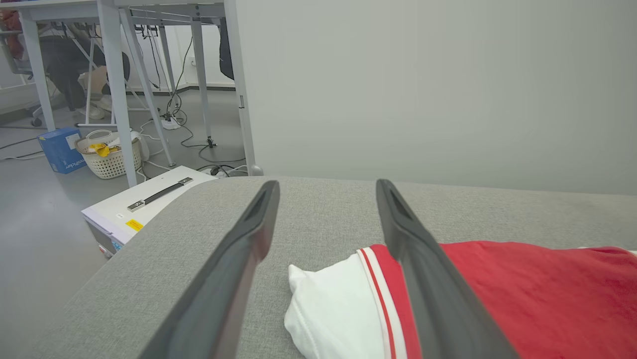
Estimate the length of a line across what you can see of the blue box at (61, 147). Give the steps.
Actual size ~ 19.8 cm
Endpoints: (56, 129), (69, 172)
Apparent size = sqrt((69 - 56)**2 + (172 - 129)**2) = 45 px
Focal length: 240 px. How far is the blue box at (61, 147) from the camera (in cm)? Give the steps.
Depth = focal length * actual size / apparent size = 240 * 19.8 / 45 = 105.6 cm
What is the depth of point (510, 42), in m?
0.46
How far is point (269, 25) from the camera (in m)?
0.52
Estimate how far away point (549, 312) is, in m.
0.20
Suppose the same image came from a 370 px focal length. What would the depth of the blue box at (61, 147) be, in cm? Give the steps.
Depth = focal length * actual size / apparent size = 370 * 19.8 / 45 = 162.8 cm
